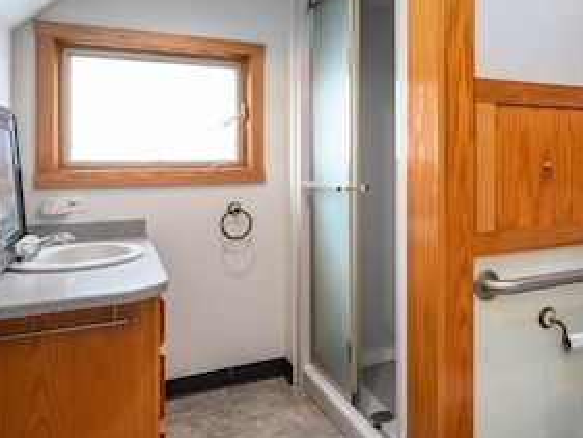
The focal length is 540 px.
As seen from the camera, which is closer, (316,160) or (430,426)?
(430,426)

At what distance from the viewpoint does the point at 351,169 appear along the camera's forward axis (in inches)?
91.8

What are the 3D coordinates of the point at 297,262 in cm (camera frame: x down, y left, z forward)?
(21, -7, 290)

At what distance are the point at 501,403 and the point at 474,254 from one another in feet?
1.44

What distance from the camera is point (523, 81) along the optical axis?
136cm

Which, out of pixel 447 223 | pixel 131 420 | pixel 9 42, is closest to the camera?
pixel 447 223

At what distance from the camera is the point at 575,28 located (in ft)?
4.63

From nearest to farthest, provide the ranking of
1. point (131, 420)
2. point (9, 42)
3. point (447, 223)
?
point (447, 223), point (131, 420), point (9, 42)

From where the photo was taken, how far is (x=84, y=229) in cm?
278

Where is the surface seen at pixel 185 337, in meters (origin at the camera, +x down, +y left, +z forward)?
(0.57, 0.47, 2.98)

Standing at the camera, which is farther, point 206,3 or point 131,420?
point 206,3

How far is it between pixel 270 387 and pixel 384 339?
79cm

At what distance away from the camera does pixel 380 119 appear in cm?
240

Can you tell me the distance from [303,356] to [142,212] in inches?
42.0

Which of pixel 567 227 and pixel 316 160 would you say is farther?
pixel 316 160

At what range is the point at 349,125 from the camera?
91.2 inches

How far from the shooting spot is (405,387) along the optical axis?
1.64 metres

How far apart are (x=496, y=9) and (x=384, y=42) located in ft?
3.42

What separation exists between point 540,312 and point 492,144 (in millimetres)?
510

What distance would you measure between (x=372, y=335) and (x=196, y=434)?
85 centimetres

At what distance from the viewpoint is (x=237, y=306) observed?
3.03 metres

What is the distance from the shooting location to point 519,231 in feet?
4.62

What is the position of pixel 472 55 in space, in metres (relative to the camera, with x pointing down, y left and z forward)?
(-0.42, -0.46, 1.27)
